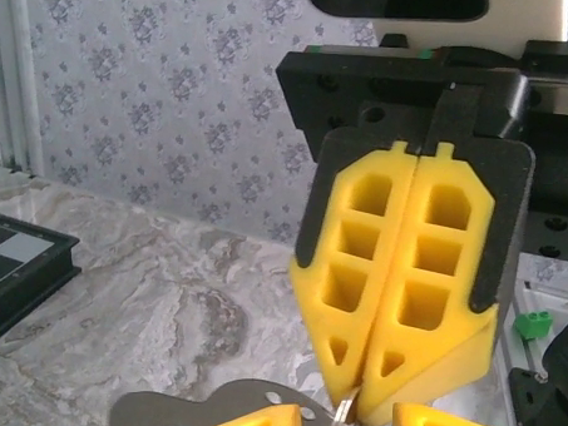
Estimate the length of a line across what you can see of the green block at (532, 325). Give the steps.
True size ≈ 4.5 cm
Endpoints: (515, 329), (552, 321)
Size in pixels = √((552 - 515)² + (329 - 321)²) = 38 px
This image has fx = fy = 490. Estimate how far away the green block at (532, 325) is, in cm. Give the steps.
Distance from the camera = focal length · true size / size in pixels = 490 · 4.5 / 38 = 58.0 cm
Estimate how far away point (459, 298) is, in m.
0.108
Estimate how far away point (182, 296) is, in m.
0.552
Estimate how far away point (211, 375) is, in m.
0.469
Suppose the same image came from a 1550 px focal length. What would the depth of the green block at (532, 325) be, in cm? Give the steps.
Distance from the camera = focal length · true size / size in pixels = 1550 · 4.5 / 38 = 183.6 cm
